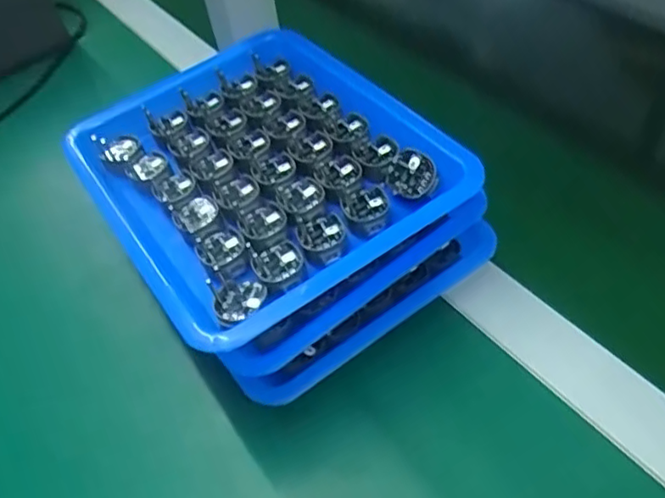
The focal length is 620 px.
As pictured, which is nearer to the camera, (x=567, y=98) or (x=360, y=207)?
(x=360, y=207)

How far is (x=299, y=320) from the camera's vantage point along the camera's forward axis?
1.041 feet

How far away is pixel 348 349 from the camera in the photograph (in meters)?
0.33

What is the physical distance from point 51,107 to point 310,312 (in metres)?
0.42

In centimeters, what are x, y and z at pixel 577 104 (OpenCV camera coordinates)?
(67.8, -40.1, 172.0)

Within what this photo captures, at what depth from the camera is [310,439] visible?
324 millimetres

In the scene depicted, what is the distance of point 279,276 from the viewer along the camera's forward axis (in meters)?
0.31

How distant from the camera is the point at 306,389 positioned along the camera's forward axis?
32.9 cm

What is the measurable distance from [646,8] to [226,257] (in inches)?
39.16

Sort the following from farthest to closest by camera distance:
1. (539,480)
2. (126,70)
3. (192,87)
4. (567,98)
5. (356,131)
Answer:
(567,98)
(126,70)
(192,87)
(356,131)
(539,480)

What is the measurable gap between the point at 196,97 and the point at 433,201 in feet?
0.63

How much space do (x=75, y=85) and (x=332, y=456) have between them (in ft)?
1.64

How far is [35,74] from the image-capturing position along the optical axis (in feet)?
2.13

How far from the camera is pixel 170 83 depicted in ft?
1.36

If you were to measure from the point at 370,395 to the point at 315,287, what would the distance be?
7.2cm

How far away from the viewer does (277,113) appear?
15.54 inches

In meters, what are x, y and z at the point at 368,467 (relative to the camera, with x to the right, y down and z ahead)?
(0.018, 0.109, 0.311)

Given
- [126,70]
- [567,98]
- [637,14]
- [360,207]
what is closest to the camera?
[360,207]

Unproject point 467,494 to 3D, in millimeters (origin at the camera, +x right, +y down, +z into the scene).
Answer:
(64, 116, 293)

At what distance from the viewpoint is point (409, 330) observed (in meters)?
0.34

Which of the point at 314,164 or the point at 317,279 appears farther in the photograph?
the point at 314,164

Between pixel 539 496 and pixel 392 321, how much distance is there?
0.11 m

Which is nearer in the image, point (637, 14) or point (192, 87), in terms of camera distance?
point (192, 87)
